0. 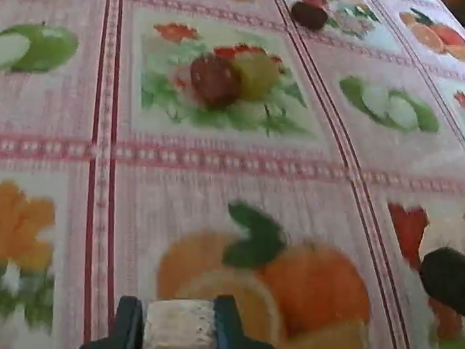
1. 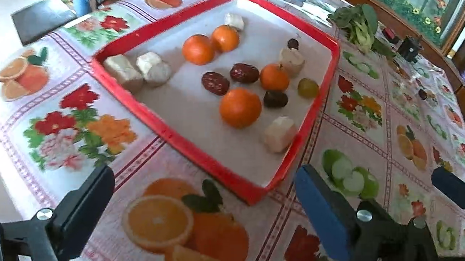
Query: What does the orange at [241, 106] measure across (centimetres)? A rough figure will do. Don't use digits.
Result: Four centimetres.
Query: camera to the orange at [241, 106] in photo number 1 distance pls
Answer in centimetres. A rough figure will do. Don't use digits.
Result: Nineteen centimetres.
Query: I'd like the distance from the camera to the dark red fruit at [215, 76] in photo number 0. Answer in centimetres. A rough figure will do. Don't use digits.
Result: Eighteen centimetres.
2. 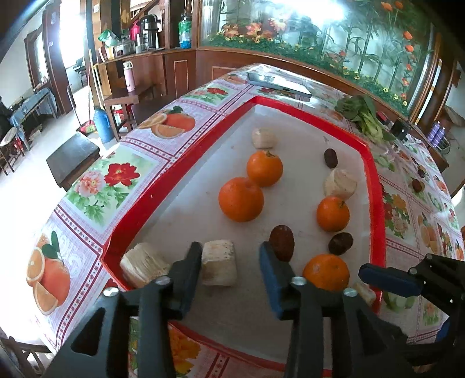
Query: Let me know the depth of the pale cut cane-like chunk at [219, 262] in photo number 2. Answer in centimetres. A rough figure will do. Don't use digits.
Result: Ten centimetres.
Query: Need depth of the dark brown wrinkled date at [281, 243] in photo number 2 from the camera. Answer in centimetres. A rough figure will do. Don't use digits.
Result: Twelve centimetres.
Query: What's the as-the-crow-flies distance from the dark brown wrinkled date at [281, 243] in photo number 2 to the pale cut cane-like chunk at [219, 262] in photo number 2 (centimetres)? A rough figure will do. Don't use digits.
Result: Five centimetres.
